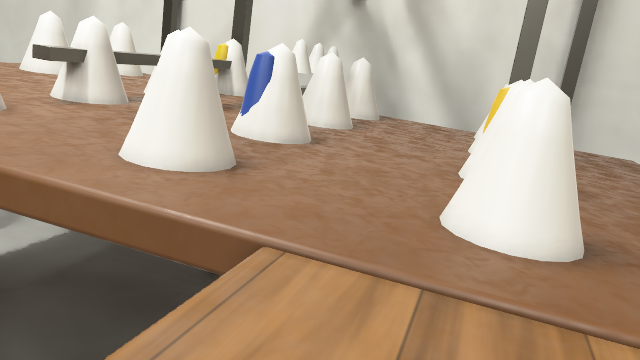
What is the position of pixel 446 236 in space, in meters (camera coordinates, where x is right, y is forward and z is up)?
(0.151, 0.605, -0.068)

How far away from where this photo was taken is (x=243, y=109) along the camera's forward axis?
1.073 meters

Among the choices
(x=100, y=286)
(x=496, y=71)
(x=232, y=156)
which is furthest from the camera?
(x=496, y=71)

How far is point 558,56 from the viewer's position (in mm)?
1977

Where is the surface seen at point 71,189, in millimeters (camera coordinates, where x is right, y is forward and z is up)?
(-290, 591, -11)

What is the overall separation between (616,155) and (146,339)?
82.08 inches

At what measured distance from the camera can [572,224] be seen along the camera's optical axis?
0.591m

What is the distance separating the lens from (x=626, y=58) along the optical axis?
1904mm

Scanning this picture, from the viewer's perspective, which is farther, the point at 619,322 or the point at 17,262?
the point at 17,262

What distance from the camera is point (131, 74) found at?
6.583 feet

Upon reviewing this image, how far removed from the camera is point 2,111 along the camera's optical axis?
94.8 centimetres

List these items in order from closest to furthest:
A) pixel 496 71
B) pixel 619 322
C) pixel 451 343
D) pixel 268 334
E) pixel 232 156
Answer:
pixel 268 334 → pixel 451 343 → pixel 619 322 → pixel 232 156 → pixel 496 71

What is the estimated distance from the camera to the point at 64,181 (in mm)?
600

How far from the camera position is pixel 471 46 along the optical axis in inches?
81.64

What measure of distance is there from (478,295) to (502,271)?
7.5 centimetres

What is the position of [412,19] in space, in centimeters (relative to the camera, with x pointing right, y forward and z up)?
(39.0, 213.0, 67.6)

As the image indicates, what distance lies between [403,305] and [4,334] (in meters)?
1.539

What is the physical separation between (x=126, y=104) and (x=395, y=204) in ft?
2.726

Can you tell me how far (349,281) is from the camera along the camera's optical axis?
0.467 metres

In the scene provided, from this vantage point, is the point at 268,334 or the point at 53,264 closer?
the point at 268,334

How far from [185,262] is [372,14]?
1850 mm

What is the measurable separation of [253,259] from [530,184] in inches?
12.87

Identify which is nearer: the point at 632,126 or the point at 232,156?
the point at 232,156
